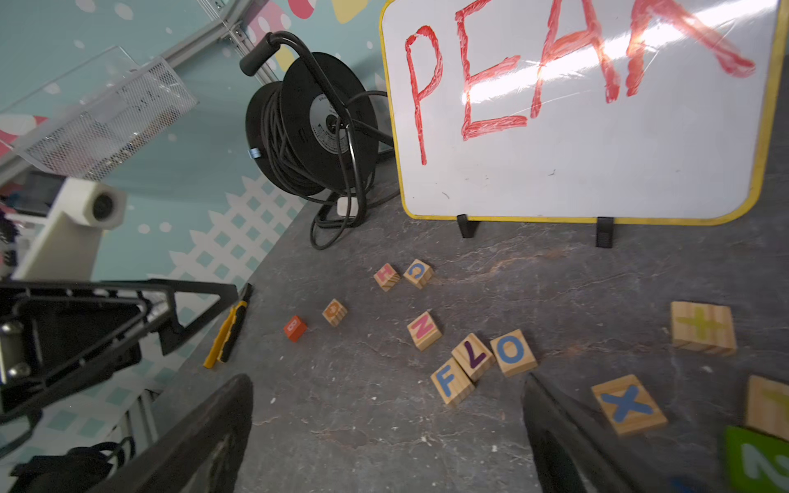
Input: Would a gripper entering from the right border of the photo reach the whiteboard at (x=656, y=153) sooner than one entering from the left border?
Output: yes
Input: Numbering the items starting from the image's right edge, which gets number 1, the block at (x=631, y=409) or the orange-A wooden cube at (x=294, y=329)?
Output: the block
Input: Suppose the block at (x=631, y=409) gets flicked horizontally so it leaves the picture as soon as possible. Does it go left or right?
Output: right
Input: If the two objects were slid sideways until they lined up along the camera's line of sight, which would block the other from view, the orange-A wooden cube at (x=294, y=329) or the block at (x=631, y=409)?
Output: the block
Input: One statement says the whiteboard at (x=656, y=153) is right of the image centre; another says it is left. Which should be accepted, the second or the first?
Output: the first
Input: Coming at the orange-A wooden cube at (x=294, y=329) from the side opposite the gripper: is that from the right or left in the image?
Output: left
